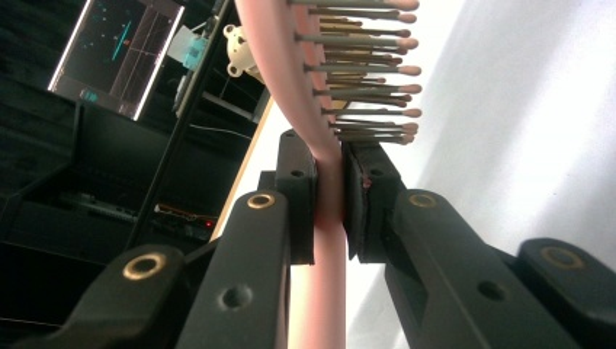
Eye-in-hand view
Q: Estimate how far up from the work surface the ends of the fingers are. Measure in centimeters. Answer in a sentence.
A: To bring its tips level with the work surface, the hand must descend 7.3 cm.
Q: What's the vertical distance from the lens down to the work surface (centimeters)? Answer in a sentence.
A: The camera is 12.6 cm above the work surface.
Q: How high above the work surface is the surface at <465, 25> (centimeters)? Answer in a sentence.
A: The surface at <465, 25> is 0.0 cm above the work surface.
